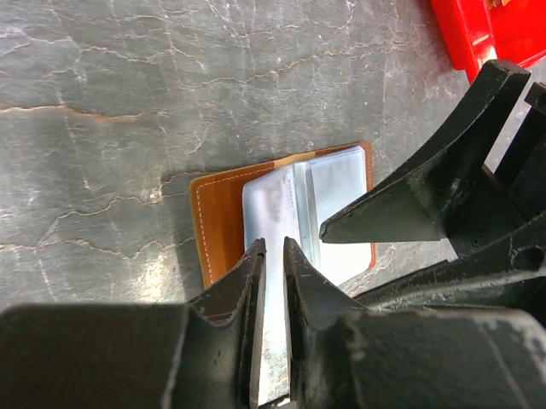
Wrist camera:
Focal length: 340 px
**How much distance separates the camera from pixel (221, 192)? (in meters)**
0.189 meters

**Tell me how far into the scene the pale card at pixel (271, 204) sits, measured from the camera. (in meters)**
0.193 meters

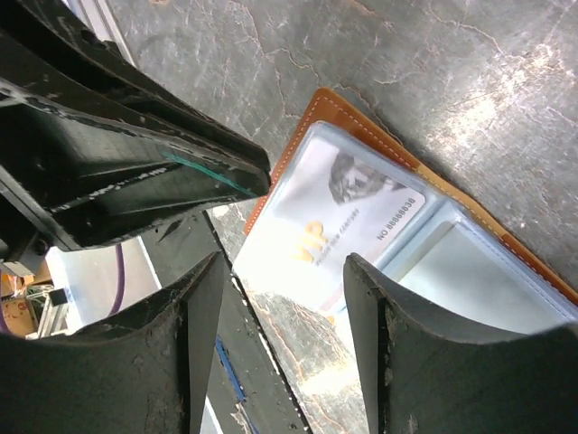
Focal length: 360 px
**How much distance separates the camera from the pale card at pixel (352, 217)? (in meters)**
0.157 meters

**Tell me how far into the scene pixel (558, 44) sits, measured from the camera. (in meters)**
0.118 meters

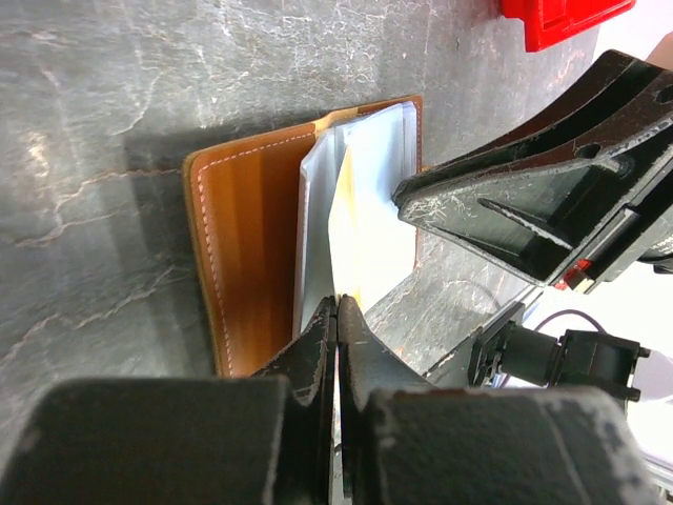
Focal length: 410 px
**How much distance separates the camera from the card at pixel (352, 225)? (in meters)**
0.175 meters

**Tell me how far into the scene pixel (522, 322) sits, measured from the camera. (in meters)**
0.604 meters

